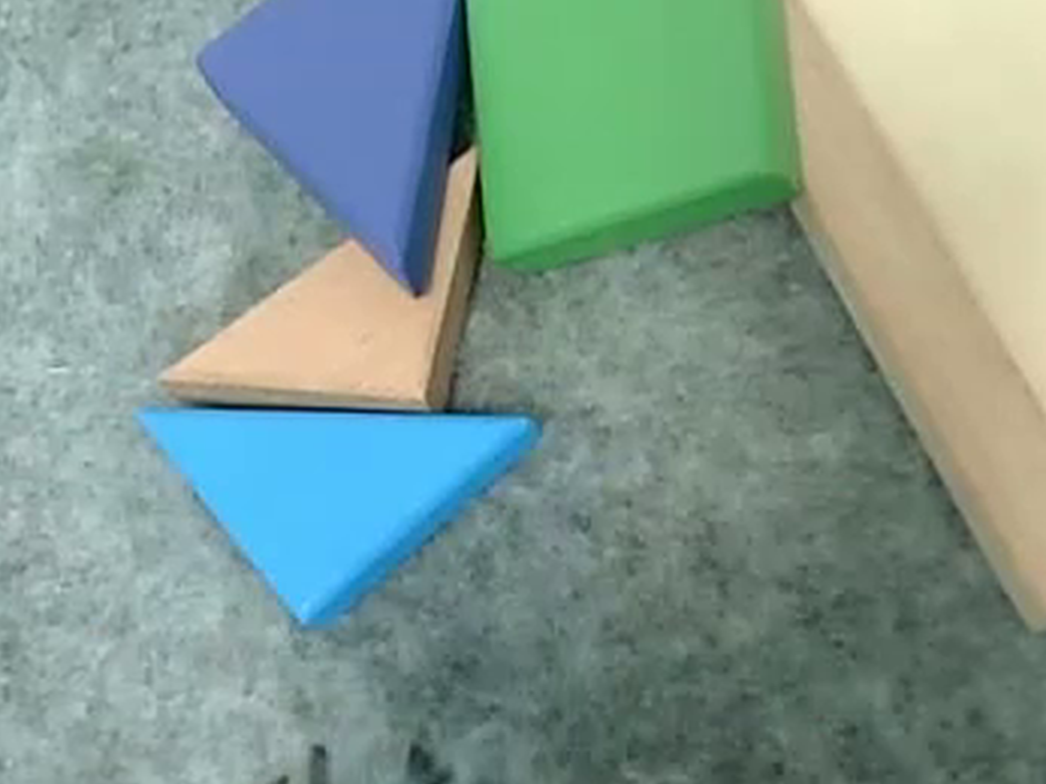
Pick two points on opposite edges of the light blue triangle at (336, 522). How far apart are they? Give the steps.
Physical span ≈ 2.5 cm
Edges: (335, 620), (339, 409)
Span in the image = √((339 - 335)² + (620 - 409)²) = 211 px
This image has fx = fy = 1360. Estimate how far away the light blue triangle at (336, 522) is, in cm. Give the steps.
Depth = focal length · physical span / span in the image = 1360 · 2.5 / 211 = 16.1 cm
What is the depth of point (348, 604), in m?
0.160
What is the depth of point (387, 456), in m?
0.156
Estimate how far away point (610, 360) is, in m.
0.161
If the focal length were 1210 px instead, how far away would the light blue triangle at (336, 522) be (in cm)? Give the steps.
Depth = focal length · physical span / span in the image = 1210 · 2.5 / 211 = 14.3 cm
